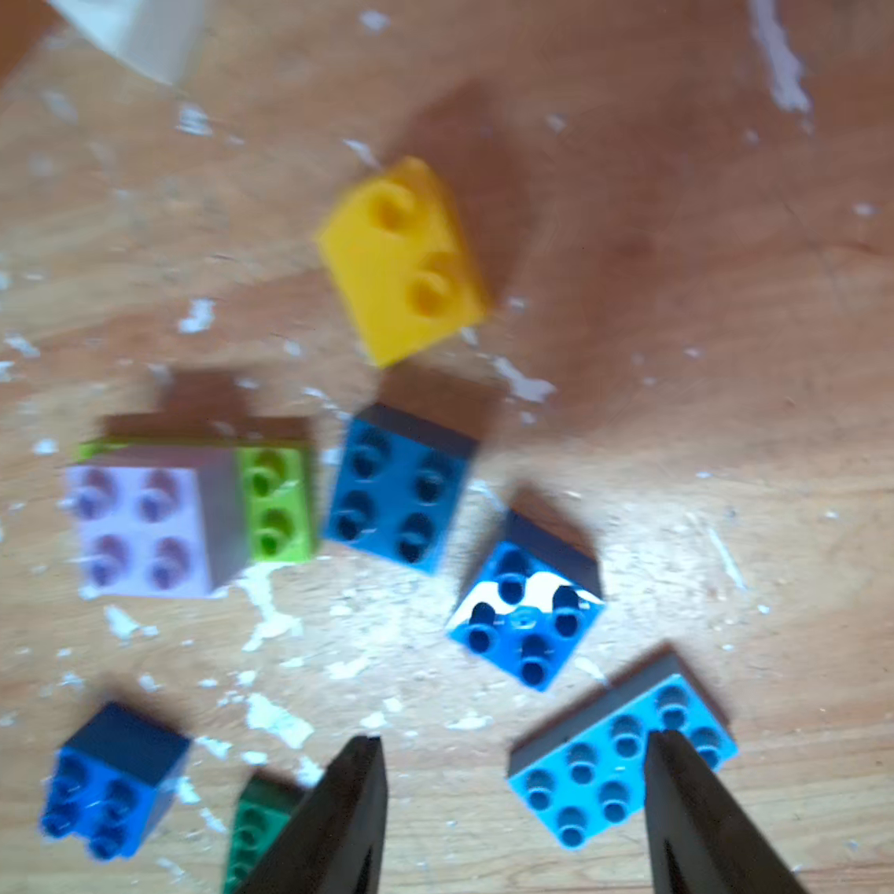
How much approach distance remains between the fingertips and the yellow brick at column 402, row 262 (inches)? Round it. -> 2 in
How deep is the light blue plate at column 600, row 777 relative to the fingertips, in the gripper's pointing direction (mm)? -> 42 mm
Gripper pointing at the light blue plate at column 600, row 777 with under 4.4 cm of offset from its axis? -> No
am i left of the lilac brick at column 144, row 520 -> No
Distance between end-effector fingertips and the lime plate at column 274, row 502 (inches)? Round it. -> 4 in
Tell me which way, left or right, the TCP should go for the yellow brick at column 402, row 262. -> Left
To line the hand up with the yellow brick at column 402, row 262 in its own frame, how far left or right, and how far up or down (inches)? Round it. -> 1 in left, 3 in up
